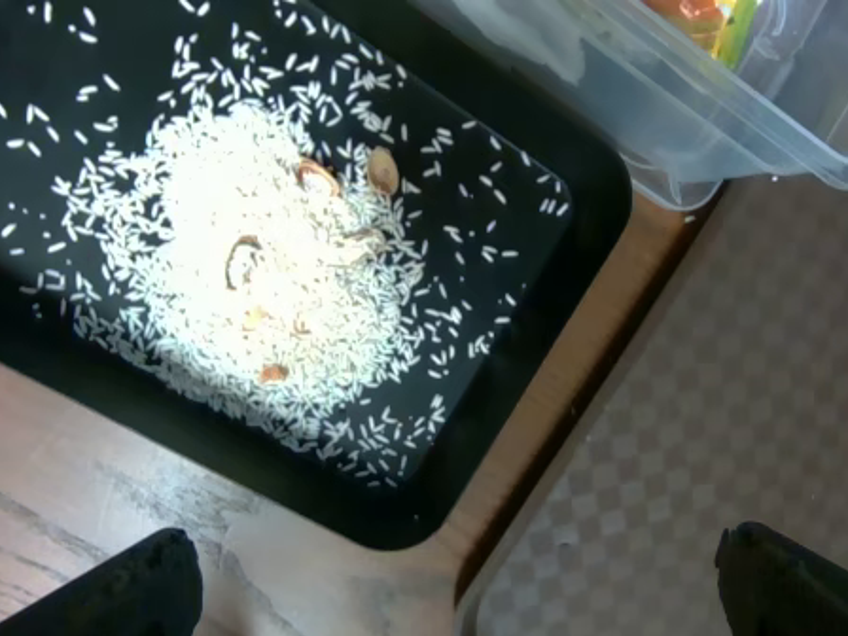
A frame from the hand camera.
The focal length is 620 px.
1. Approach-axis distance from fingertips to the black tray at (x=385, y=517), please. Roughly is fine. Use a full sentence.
The forward offset of the black tray at (x=385, y=517) from the gripper's fingertips along the approach axis is 14 cm.
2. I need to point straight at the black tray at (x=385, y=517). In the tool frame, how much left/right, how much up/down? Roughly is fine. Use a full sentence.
In the gripper frame, pointing the fingers straight at the black tray at (x=385, y=517) calls for a shift of 3 cm to the left and 11 cm down.
